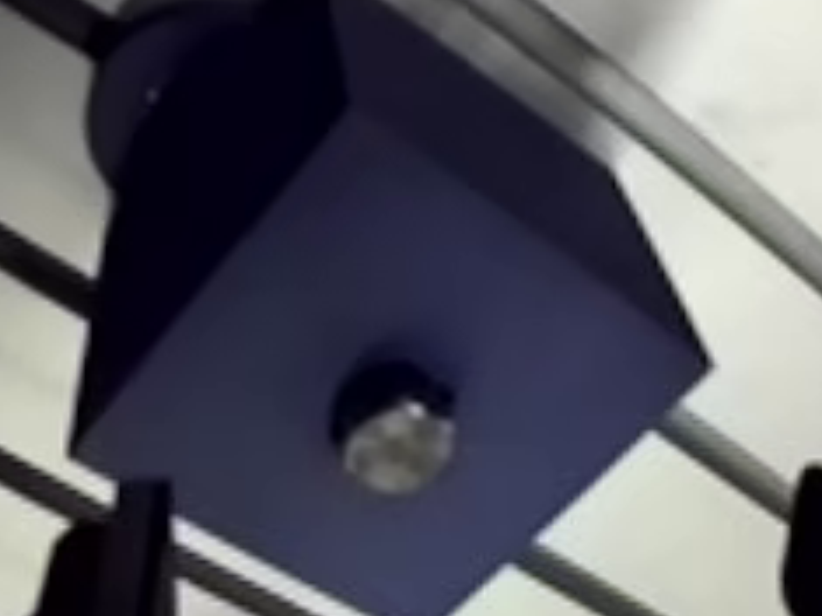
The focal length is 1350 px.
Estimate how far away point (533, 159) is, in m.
0.225
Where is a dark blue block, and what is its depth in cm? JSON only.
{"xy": [369, 222], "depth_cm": 19.0}
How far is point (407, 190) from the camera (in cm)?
18.7
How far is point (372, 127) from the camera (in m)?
0.183
